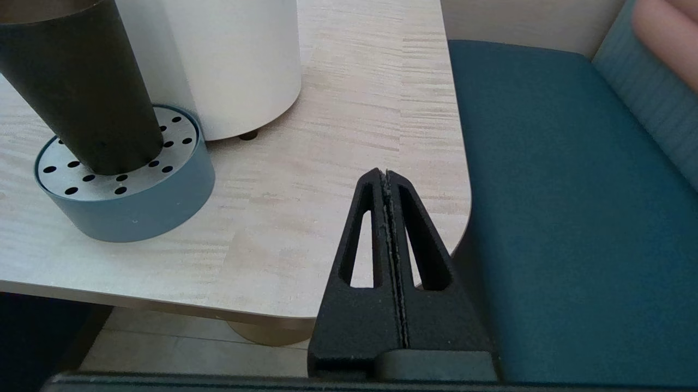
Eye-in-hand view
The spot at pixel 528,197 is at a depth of 65.1 cm.
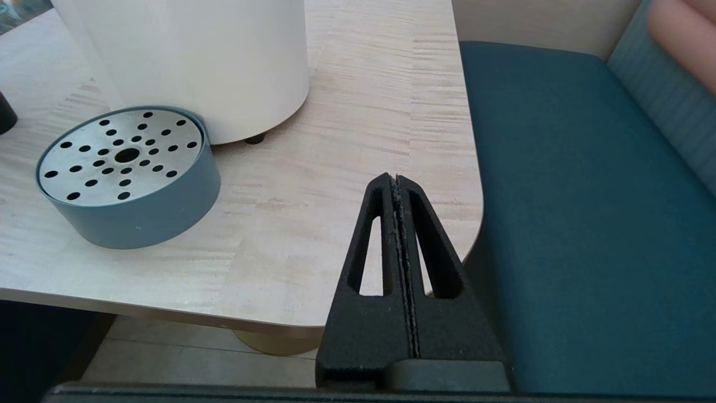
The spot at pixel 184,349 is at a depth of 97.9 cm.
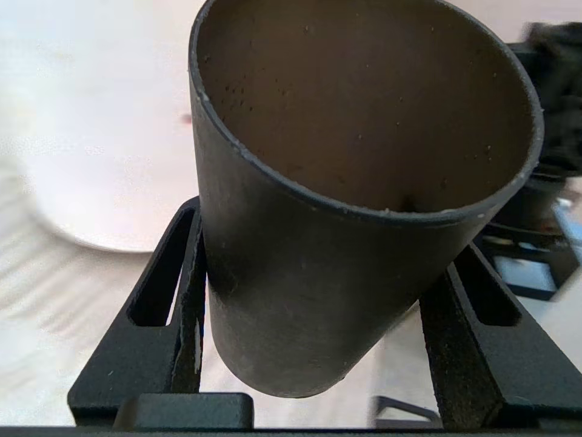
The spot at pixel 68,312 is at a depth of 29.4 cm.
